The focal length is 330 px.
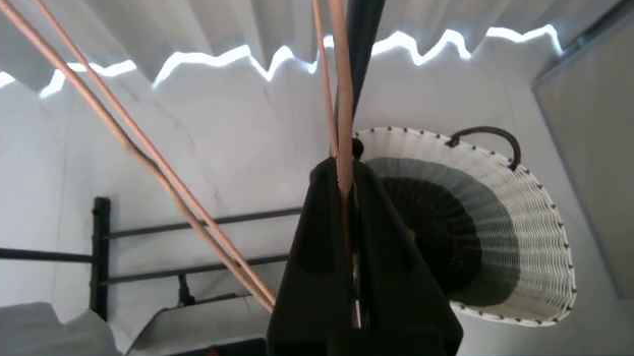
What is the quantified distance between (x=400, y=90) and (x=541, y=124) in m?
0.54

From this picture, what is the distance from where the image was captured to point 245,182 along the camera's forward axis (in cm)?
111.6

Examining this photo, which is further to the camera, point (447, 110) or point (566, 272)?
point (447, 110)

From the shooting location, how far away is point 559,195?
3.705 feet

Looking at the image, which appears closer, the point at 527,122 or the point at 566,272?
the point at 566,272

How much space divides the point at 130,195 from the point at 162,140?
216 millimetres

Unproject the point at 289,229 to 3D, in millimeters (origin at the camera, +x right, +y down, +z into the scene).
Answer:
(-91, 168, 1070)

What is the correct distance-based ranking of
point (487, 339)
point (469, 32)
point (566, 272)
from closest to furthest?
point (566, 272) < point (487, 339) < point (469, 32)

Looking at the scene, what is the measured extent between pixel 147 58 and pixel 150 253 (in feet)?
2.18

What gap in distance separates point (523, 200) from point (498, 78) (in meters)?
0.72

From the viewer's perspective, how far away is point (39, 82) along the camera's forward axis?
114.6 centimetres

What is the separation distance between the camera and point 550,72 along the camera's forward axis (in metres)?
1.19

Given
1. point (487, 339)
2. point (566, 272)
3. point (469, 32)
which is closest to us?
point (566, 272)

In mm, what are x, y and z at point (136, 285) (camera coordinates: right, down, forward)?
(-569, 339, 1016)

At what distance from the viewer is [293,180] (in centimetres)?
112.1

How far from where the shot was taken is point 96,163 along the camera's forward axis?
44.15 inches

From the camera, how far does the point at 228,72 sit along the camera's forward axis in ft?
3.98

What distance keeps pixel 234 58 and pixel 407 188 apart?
0.79 m

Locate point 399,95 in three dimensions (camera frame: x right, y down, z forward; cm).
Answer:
(30.4, -30.8, 121.6)

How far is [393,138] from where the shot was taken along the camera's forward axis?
729 millimetres

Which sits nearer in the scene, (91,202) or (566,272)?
(566,272)

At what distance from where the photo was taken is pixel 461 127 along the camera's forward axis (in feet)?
3.93

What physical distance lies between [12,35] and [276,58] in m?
0.83
